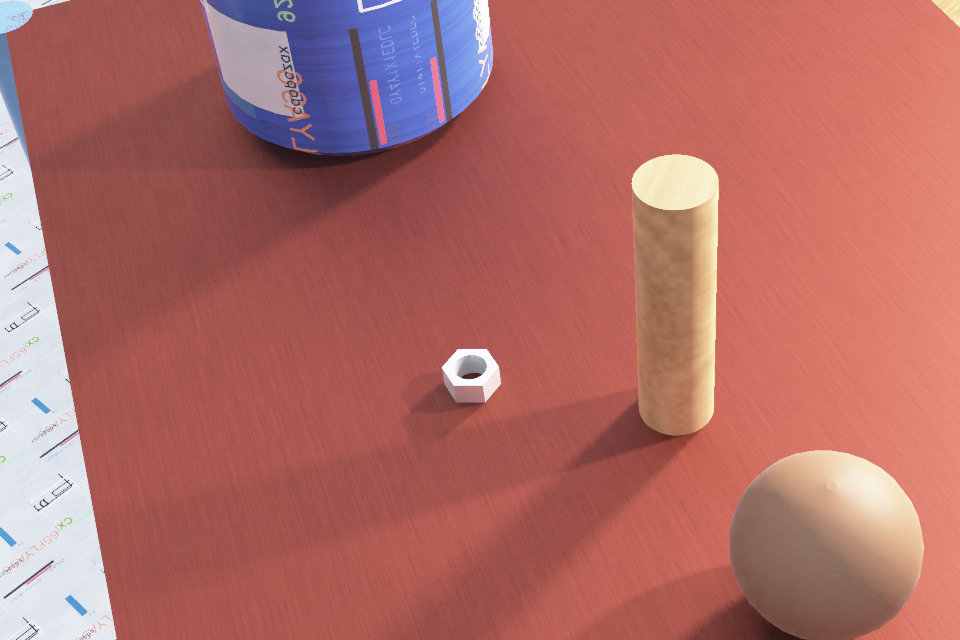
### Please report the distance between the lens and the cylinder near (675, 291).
337 millimeters

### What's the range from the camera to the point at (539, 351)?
396 millimeters

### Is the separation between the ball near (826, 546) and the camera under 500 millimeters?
yes

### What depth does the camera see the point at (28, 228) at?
2710 millimeters

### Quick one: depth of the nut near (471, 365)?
391 millimeters

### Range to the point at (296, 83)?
439 millimeters

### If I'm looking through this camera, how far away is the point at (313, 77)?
436 millimeters

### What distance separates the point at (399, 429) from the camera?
382 millimeters

